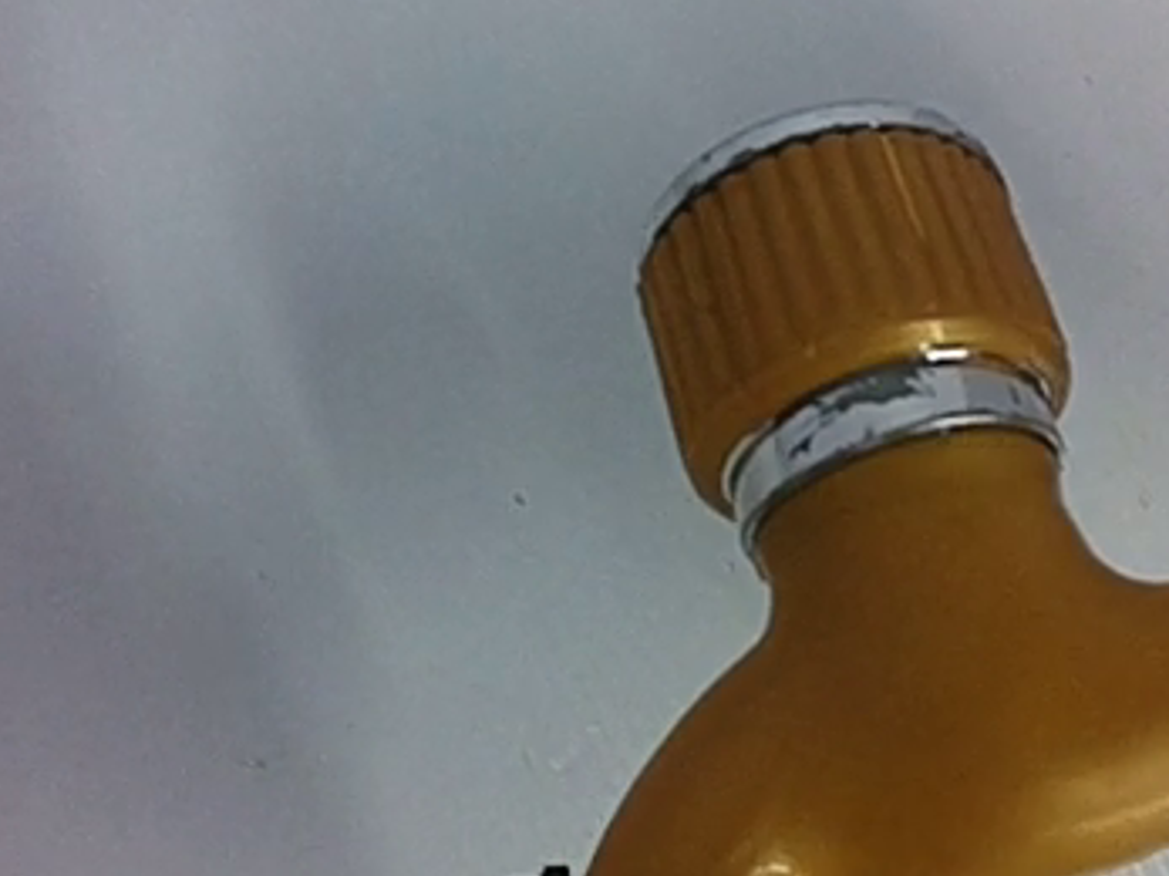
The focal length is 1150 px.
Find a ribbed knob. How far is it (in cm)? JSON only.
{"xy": [837, 244], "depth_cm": 9.2}
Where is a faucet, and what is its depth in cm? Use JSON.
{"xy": [965, 715], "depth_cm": 7.6}
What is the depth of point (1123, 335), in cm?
31.0
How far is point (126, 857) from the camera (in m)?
0.212
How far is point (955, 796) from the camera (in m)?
0.075
